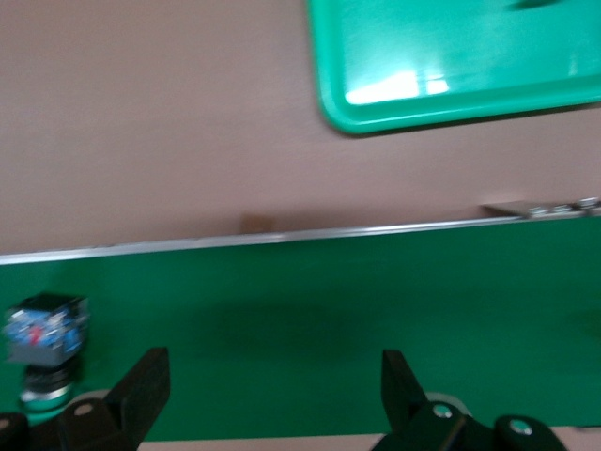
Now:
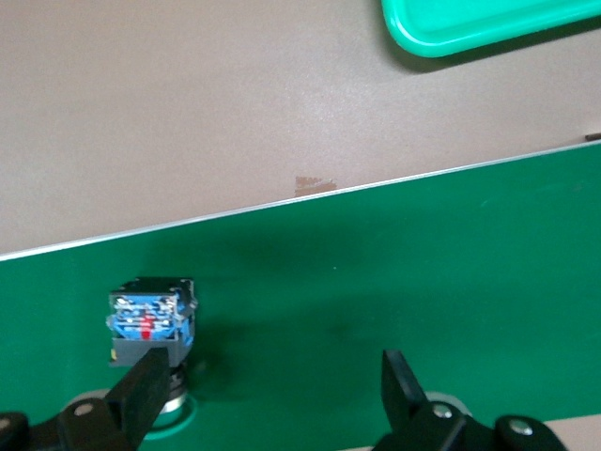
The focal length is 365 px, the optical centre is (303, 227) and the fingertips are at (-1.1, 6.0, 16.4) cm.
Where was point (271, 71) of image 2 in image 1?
[222, 125]
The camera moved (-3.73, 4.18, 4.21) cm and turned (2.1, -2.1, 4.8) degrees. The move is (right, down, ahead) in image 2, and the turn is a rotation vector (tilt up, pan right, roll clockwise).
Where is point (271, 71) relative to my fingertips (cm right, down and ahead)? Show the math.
In image 1: (222, 125)
Lens distortion: small
Corrected for the turn = (222, 125) rotated by (-2.1, 2.1, -4.8) degrees = (229, 146)
Parallax in y = 146 - 71 = 75 px
Pixels from centre = 146 - 227 = -81 px
Depth = (focal length × move down - pixels from centre × move ahead) / parallax = (365 × 4.18 - (-81) × 4.21) / 75 = (1525.7 - (-341.01)) / 75 = 1866.71 / 75 = 24.9 cm
Right of the camera = (x - centre x) × depth / focal length = (271 - 303) × 24.9 / 365 = -2.2 cm
Down from the camera = (y - centre y) × depth / focal length = (71 - 227) × 24.9 / 365 = -10.6 cm
Offset = (right, down, depth) - fingertips = (-2.2, -10.6, 24.9) - (-1.1, 6.0, 16.4) = (-1.1, -16.6, 8.5) cm
Between the fingers? no
